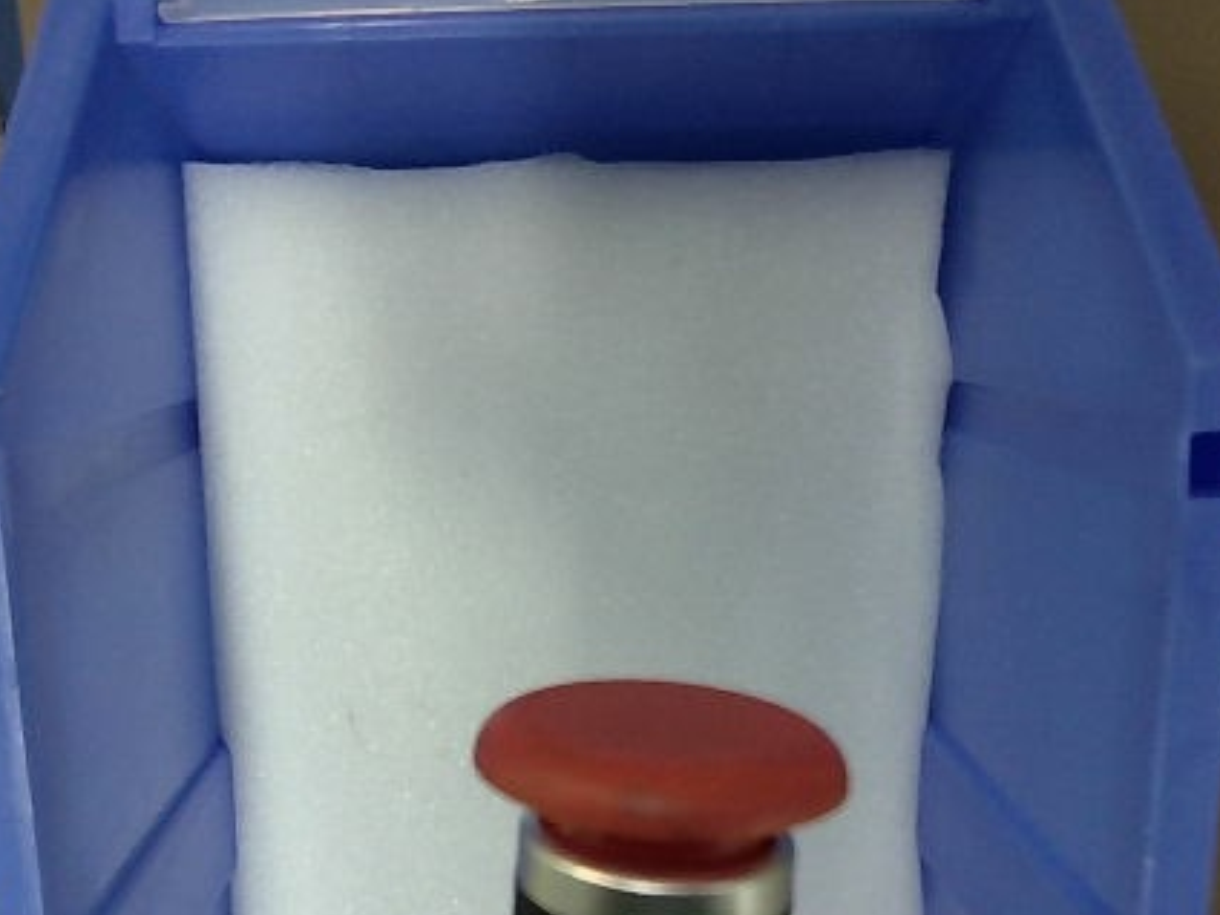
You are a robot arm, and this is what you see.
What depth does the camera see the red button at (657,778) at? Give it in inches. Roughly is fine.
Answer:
Roughly 5 in.
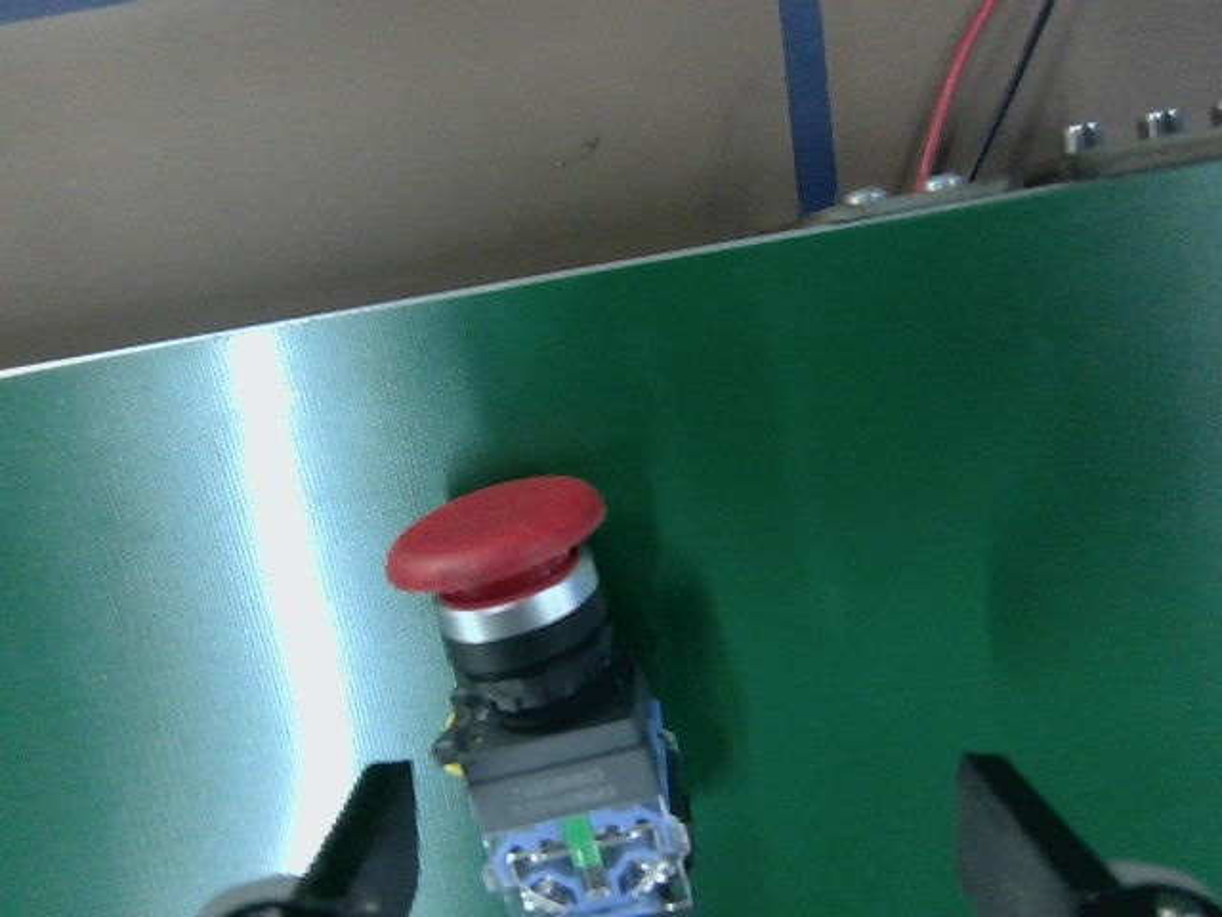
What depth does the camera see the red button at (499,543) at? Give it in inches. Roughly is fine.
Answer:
Roughly 6 in.
